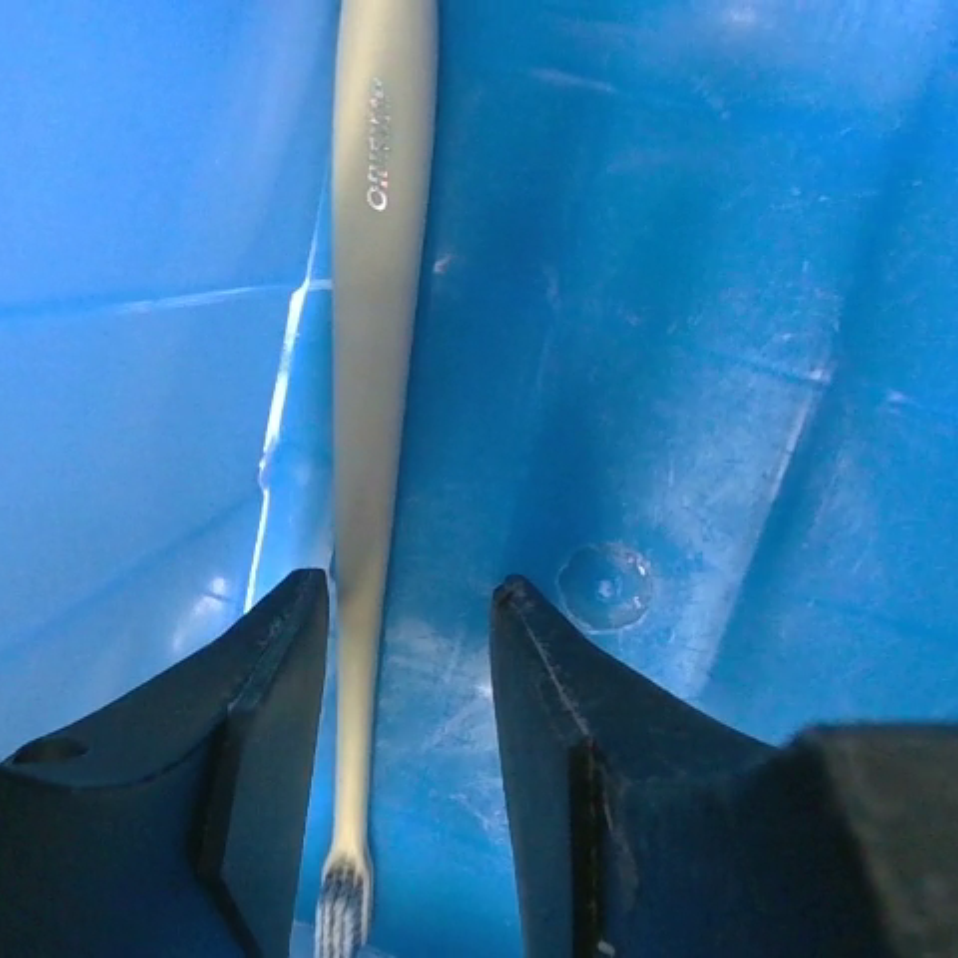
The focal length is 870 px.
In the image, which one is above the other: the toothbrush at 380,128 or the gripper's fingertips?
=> In the image, the toothbrush at 380,128 is above the gripper's fingertips.
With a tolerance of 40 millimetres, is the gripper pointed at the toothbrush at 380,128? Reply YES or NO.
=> NO.
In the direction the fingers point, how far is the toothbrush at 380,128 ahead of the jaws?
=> 4.6 centimetres along the approach axis.
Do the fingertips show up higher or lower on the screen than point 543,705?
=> The fingertips are higher in the image.
